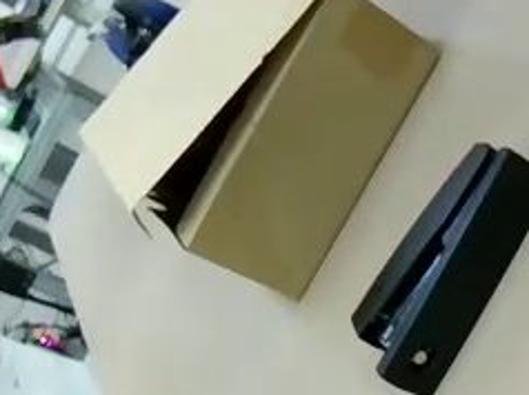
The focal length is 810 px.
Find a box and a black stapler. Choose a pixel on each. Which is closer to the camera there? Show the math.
Box: pixel (258, 132), depth ≈ 46.8 cm
Black stapler: pixel (450, 262), depth ≈ 36.3 cm
Depths: 36.3 < 46.8
Closer to the camera: black stapler
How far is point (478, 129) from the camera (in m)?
0.44
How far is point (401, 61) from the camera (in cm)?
49.1
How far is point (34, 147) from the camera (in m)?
2.34
